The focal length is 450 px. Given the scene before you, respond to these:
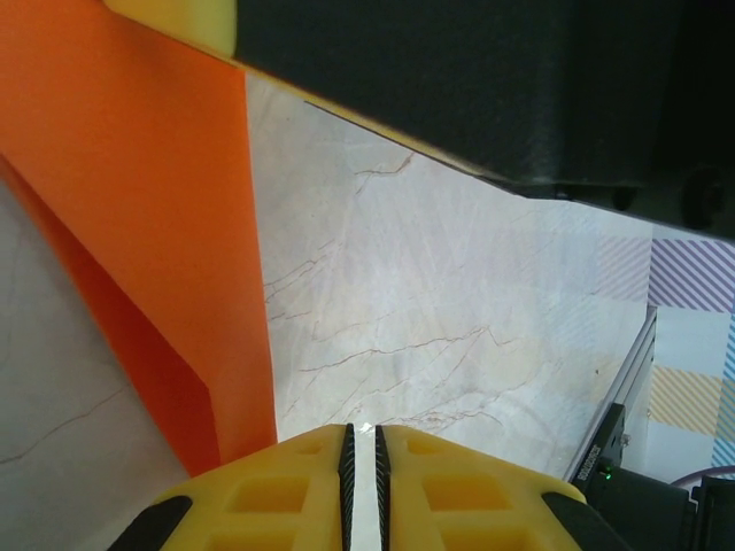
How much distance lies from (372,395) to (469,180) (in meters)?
0.085

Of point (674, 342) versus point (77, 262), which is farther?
point (674, 342)

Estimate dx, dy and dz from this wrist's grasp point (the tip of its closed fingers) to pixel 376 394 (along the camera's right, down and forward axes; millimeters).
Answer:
(4, 0, 44)

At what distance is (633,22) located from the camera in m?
0.043

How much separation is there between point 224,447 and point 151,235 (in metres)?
0.045

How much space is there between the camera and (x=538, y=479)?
0.066 metres

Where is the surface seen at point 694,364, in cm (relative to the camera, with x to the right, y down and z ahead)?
(43.0, 11.3, 57.6)

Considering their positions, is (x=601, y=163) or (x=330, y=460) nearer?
(x=601, y=163)

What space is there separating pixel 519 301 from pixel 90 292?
18.7cm

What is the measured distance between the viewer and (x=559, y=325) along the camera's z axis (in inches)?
10.54

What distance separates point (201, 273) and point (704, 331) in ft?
2.171

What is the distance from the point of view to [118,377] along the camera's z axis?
7.8 centimetres

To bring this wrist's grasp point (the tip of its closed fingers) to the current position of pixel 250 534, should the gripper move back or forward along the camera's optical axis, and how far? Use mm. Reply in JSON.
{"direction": "back", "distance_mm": 37}

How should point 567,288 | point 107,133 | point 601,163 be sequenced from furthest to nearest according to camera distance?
point 567,288
point 107,133
point 601,163

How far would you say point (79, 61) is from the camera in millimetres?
66

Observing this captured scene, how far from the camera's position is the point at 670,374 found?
597 mm

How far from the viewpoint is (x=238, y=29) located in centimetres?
4.4

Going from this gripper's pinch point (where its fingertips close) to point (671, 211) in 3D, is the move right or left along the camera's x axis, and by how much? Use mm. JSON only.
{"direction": "right", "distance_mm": 35}

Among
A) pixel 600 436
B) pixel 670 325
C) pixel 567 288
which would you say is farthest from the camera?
pixel 670 325

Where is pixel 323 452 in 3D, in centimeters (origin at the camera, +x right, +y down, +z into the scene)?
(-0.6, 3.0, 7.5)

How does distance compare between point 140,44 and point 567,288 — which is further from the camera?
point 567,288

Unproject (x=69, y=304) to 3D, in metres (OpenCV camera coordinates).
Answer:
(-0.046, 0.004, 0.071)

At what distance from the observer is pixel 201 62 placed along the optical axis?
80 mm

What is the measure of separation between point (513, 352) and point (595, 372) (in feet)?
0.596

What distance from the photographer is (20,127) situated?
0.062 meters

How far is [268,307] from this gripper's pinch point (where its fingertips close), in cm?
3.7

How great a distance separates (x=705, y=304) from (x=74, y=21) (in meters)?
0.673
